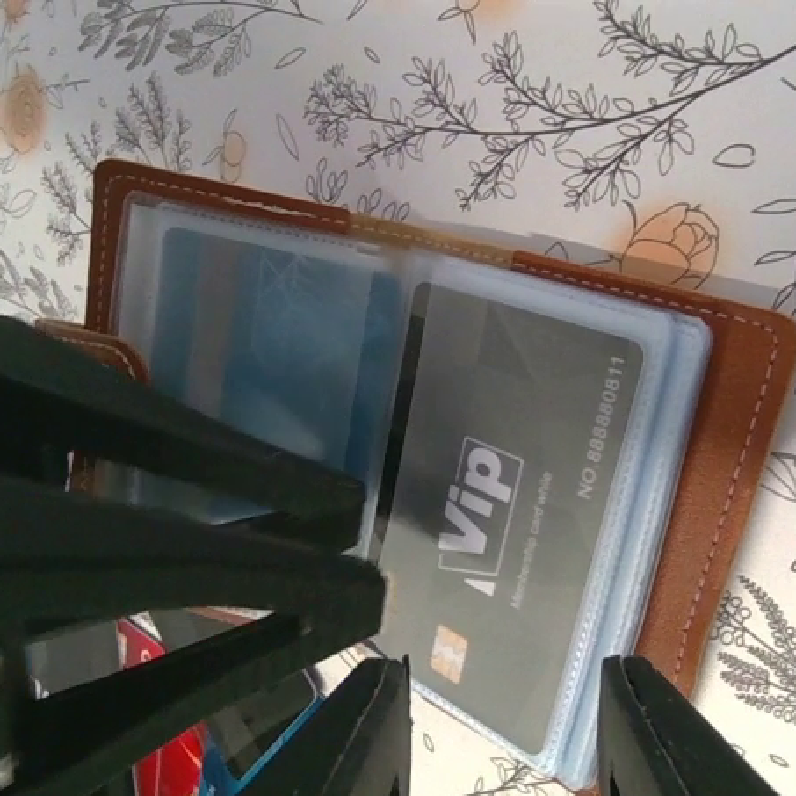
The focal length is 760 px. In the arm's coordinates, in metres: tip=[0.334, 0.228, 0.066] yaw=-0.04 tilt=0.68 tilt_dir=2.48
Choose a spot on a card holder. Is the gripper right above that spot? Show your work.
Card holder: pixel (730, 399)
Where the gripper would land: (672, 597)
Error right in the picture ≈ 0.011 m
Error up in the picture ≈ 0.036 m
Picture right, in the arm's axes = (cos(yaw), sin(yaw)) = (cos(-0.04), sin(-0.04)) = (0.999, -0.040)
Picture up, in the arm's axes = (-sin(yaw), cos(yaw)) = (0.040, 0.999)
Move = error right * picture right + error up * picture up = 0.011 * (0.999, -0.040) + 0.036 * (0.040, 0.999) = (0.012, 0.036) m
Target = tip + move = (0.334, 0.228) + (0.012, 0.036) = (0.346, 0.264) m
Distance to move = sqrt(0.012^2 + 0.036^2) = 0.038 m
Lined up (within 0.02 m)? 0.038 >= 0.02, so no
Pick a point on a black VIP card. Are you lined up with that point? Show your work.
Black VIP card: pixel (513, 412)
Where the gripper would land: (672, 597)
Error right in the picture ≈ -0.029 m
Error up in the picture ≈ 0.034 m
Picture right, in the arm's axes = (cos(yaw), sin(yaw)) = (cos(-0.04), sin(-0.04)) = (0.999, -0.040)
Picture up, in the arm's axes = (-sin(yaw), cos(yaw)) = (0.040, 0.999)
Move = error right * picture right + error up * picture up = -0.029 * (0.999, -0.040) + 0.034 * (0.040, 0.999) = (-0.028, 0.035) m
Target = tip + move = (0.334, 0.228) + (-0.028, 0.035) = (0.306, 0.263) m
Distance to move = sqrt((-0.028)^2 + 0.035^2) = 0.045 m
Lined up (within 0.02 m)? 0.045 >= 0.02, so no
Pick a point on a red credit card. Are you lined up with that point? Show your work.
Red credit card: pixel (167, 772)
Where the gripper would land: (672, 597)
Error right in the picture ≈ -0.179 m
Error up in the picture ≈ -0.089 m
Picture right, in the arm's axes = (cos(yaw), sin(yaw)) = (cos(-0.04), sin(-0.04)) = (0.999, -0.040)
Picture up, in the arm's axes = (-sin(yaw), cos(yaw)) = (0.040, 0.999)
Move = error right * picture right + error up * picture up = -0.179 * (0.999, -0.040) + (-0.089) * (0.040, 0.999) = (-0.182, -0.082) m
Target = tip + move = (0.334, 0.228) + (-0.182, -0.082) = (0.152, 0.146) m
Distance to move = sqrt((-0.182)^2 + (-0.082)^2) = 0.200 m
Lined up (within 0.02 m)? 0.200 >= 0.02, so no
